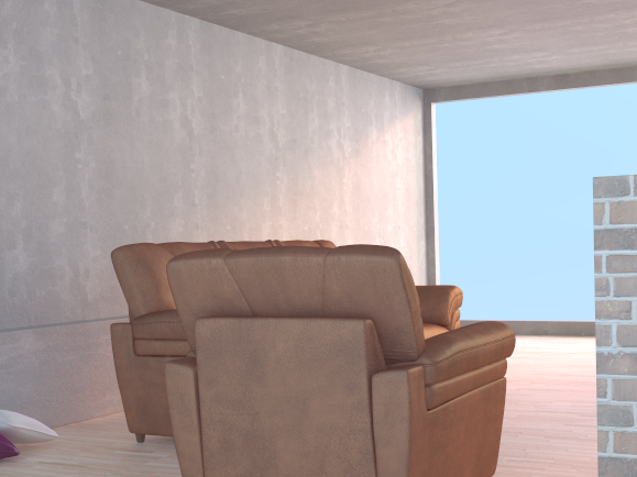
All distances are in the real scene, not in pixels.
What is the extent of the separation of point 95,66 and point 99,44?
0.14 m

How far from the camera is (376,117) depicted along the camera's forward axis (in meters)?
8.97

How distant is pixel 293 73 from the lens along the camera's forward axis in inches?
305

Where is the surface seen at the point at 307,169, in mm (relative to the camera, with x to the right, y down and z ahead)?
(-85, -548, 7876)

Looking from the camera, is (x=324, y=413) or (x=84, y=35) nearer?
(x=324, y=413)

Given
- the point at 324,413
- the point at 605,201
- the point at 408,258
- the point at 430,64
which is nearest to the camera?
the point at 605,201

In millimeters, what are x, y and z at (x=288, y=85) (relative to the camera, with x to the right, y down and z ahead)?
(-226, -1187, 7671)

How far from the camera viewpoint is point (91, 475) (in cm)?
404

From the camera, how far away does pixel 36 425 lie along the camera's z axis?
461 centimetres

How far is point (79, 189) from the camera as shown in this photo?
5.67 meters

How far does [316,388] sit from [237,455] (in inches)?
15.1

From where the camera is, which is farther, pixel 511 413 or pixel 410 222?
pixel 410 222

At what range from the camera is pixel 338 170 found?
8.31m

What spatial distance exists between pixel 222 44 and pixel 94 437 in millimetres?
3158

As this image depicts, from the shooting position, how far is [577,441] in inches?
170

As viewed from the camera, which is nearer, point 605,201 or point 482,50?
point 605,201

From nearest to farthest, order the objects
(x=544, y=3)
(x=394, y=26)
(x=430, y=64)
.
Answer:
(x=544, y=3)
(x=394, y=26)
(x=430, y=64)

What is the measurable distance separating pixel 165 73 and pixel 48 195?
52.2 inches

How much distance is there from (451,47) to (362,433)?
17.9 ft

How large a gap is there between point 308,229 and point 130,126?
2.17m

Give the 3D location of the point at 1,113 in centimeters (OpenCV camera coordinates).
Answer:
(-164, -64, 521)

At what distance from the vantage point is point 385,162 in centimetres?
911

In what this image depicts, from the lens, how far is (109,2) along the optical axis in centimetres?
595
